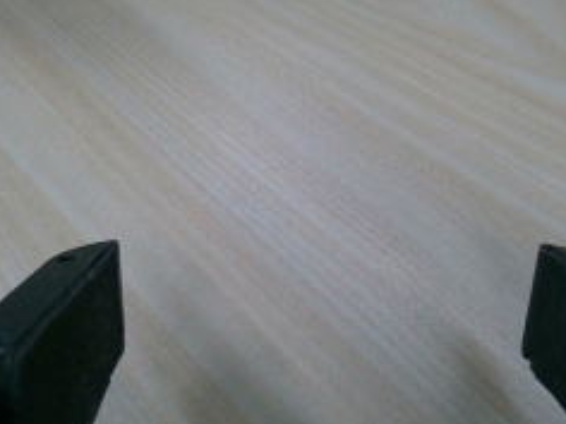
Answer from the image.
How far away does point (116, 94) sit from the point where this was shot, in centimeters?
15.9 centimeters
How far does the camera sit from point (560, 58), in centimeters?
15.5 centimeters
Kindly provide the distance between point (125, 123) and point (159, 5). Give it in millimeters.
50 millimeters
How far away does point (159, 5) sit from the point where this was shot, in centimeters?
17.8 centimeters
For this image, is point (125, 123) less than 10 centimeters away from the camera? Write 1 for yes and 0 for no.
0
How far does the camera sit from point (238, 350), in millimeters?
118 millimeters
